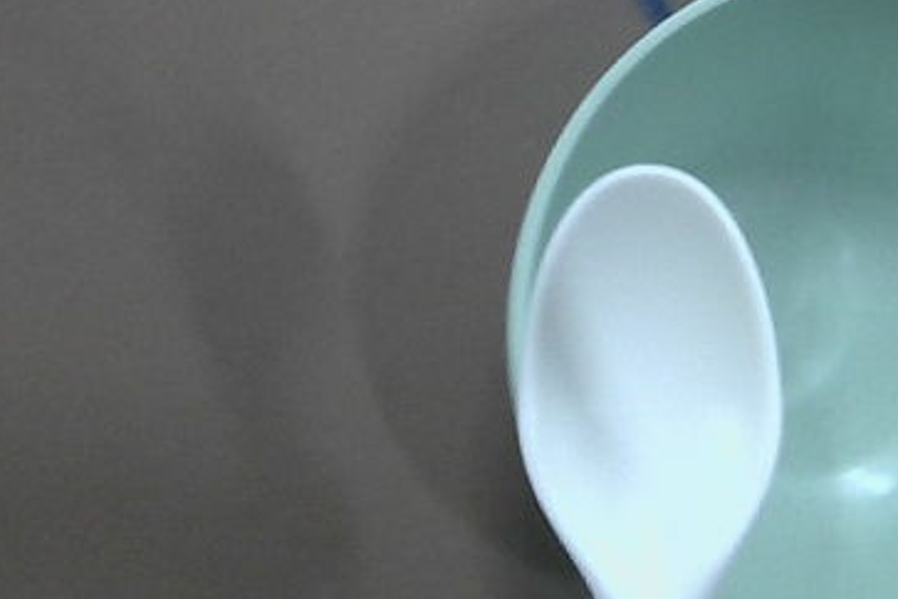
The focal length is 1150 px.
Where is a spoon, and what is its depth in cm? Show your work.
Location: (654, 491)
Edges: (528, 471), (770, 471)
Span in the image = 770 − 528 = 242 px
Physical span ≈ 3.4 cm
Depth = focal length × physical span / span in the image = 1150 × 3.4 / 242 = 16.2 cm
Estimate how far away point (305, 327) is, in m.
0.257
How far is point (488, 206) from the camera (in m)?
0.263
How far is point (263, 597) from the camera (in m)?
0.251
